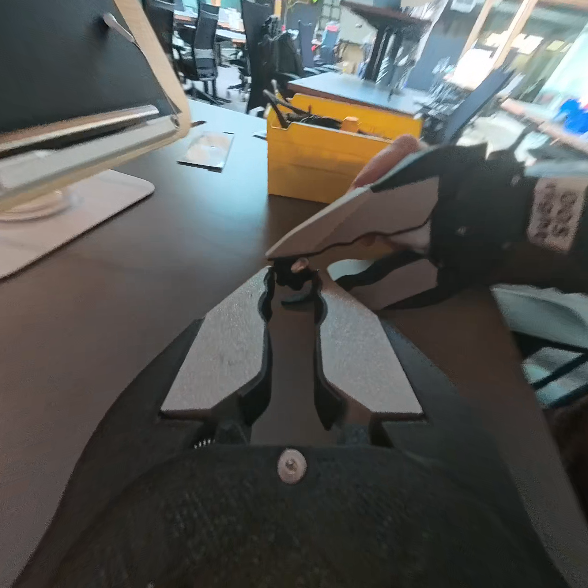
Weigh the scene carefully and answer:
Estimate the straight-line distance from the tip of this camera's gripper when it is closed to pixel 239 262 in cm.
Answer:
13.1

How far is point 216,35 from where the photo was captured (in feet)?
9.795

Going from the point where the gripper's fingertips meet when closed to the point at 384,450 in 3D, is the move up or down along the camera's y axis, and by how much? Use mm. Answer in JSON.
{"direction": "down", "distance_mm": 48}

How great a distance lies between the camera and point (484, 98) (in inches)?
62.79

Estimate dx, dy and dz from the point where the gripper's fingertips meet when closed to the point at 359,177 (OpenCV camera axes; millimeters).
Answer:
(45, -64, 14)

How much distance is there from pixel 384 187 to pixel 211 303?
0.551 feet

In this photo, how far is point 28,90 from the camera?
0.174 metres

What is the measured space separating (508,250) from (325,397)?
17.0 cm

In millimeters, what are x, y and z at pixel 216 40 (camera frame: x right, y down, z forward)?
(-964, -3129, 3050)

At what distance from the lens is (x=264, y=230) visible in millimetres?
317

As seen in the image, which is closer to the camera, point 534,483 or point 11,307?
point 534,483

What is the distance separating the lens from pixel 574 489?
23.0cm

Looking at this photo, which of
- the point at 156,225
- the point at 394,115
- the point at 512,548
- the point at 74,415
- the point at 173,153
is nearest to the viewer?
the point at 512,548

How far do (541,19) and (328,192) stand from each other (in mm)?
7439

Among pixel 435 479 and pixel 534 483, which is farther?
pixel 534 483

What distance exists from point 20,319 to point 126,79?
24.0 centimetres

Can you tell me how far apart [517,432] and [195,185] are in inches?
17.76

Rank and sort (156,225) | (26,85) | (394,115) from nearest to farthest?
(26,85) → (156,225) → (394,115)

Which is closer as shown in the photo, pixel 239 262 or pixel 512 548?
pixel 512 548

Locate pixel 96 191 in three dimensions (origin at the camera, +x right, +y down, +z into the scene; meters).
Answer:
(-0.249, -0.129, 0.311)

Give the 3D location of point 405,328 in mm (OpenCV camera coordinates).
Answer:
(108, 33, 239)

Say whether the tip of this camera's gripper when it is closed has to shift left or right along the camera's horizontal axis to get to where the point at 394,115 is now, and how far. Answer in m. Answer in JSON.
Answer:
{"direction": "right", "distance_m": 0.190}

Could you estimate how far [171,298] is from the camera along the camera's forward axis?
221 mm

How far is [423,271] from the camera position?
0.155m

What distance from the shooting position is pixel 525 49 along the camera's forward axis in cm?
452.5

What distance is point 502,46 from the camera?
460.1 centimetres

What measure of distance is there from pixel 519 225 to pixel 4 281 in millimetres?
388
